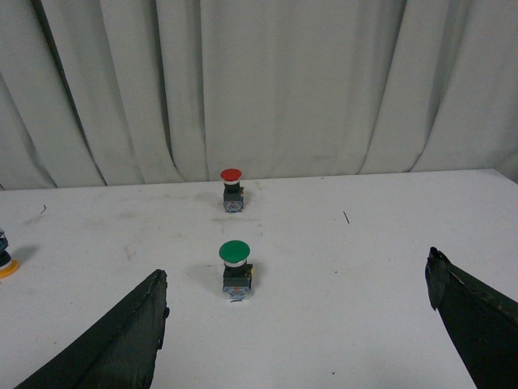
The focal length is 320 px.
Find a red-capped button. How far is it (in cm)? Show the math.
Pixel: (229, 174)
Edges: (220, 175), (241, 175)
Span in pixels = 241 - 220 = 21 px
True span ≈ 3.8 cm
Depth = focal length × true span / span in pixels = 320 × 3.8 / 21 = 57.9 cm
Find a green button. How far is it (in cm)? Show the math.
Pixel: (235, 251)
Edges: (219, 251), (249, 251)
Span in pixels = 249 - 219 = 30 px
True span ≈ 3.7 cm
Depth = focal length × true span / span in pixels = 320 × 3.7 / 30 = 39.5 cm
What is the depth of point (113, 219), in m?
0.599
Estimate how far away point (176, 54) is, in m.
0.544
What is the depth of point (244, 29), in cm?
52.9
